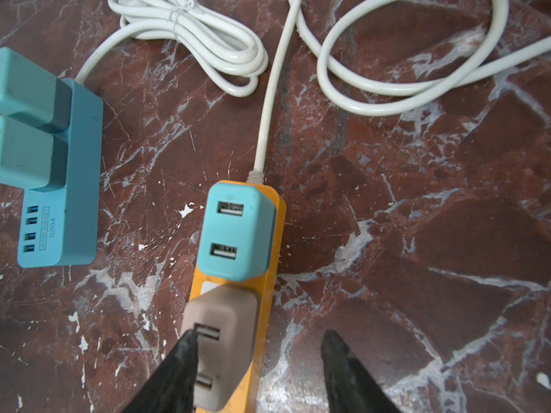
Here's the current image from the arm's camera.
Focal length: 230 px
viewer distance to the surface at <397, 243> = 16.2cm
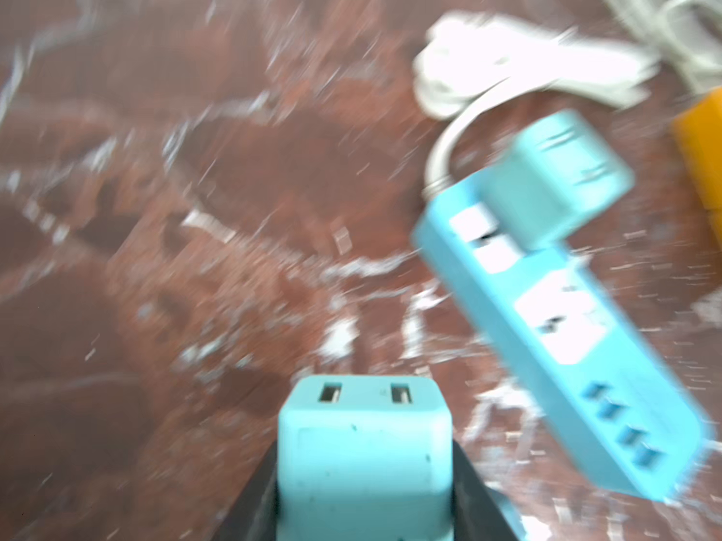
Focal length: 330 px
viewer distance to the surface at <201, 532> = 13.9cm
